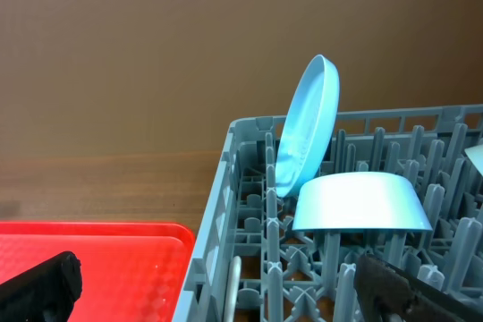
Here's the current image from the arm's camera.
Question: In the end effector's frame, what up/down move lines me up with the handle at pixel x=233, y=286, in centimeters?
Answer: down 14.8 centimeters

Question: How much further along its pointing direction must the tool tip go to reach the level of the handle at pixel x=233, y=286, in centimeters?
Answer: 12.4 centimeters

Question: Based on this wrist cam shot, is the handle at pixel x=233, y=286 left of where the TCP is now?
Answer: no

